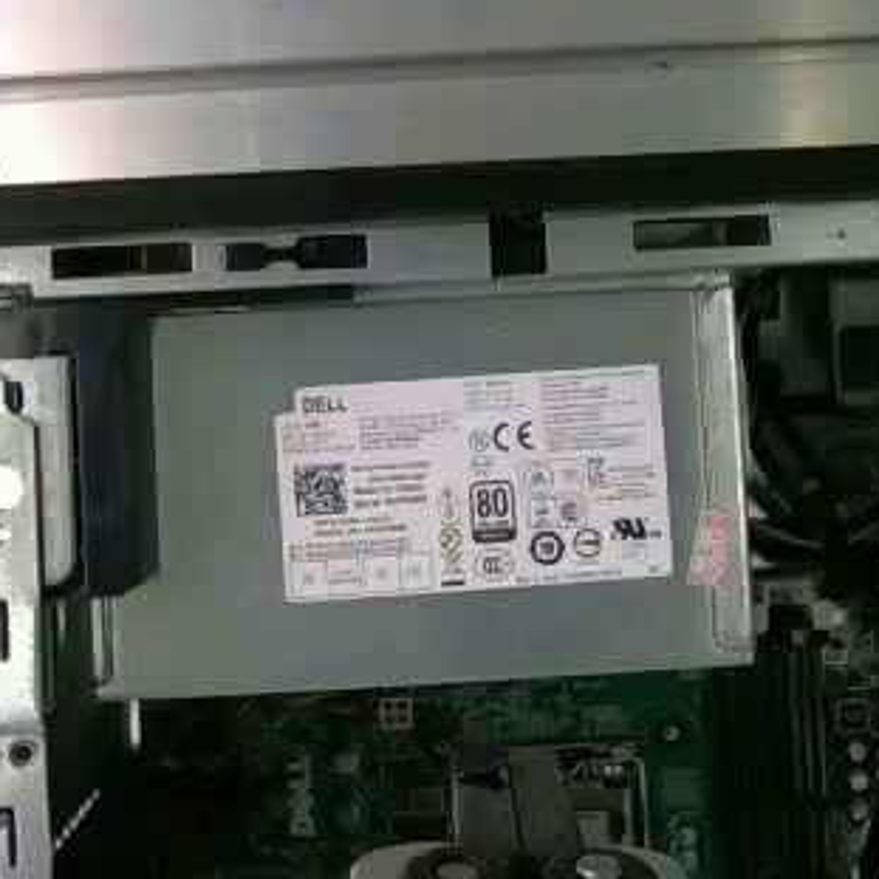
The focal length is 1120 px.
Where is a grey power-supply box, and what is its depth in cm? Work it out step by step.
Location: (436, 490)
Edge pixels: (156, 507), (743, 469)
Span in the image = sqrt((743 - 156)^2 + (507 - 469)^2) = 588 px
Real span ≈ 11.7 cm
Depth = focal length * real span / span in the image = 1120 * 11.7 / 588 = 22.3 cm
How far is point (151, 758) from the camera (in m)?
0.301
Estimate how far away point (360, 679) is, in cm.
22.1
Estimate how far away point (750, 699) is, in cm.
36.0
